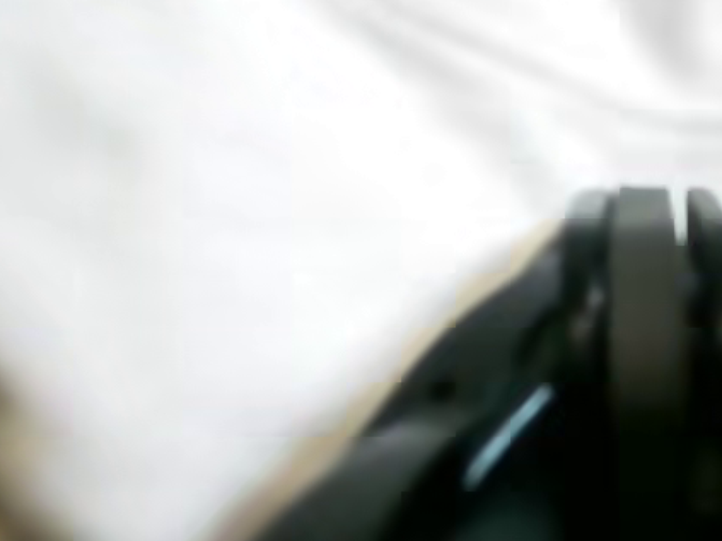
Measured from the camera, the point at (630, 473) is 9.3 centimeters away.
From the camera's viewpoint, the closer of the point at (644, 386) and the point at (661, 46) is the point at (644, 386).
The estimated depth of the point at (642, 417) from the camera is 9.3 centimeters.
The z-distance from the camera to the point at (664, 287) is 10.1 centimeters.
The image puts the point at (627, 33) at a depth of 14.9 centimeters.
